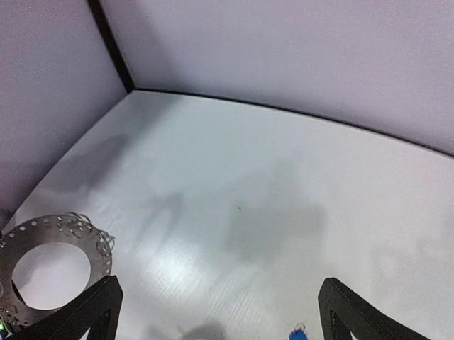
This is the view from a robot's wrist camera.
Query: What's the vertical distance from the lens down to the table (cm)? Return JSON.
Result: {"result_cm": 35.9}
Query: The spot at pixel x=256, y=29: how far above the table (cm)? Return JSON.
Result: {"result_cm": 20.0}
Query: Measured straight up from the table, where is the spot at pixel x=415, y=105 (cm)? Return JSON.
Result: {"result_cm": 8.6}
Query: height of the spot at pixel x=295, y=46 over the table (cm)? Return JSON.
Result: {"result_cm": 16.3}
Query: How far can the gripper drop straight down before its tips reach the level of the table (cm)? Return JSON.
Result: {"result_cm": 25.6}
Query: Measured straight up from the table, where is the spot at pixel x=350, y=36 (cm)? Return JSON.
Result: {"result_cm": 20.5}
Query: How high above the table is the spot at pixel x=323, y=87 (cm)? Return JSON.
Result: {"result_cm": 7.1}
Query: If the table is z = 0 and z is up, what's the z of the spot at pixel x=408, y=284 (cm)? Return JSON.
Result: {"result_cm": 0.0}
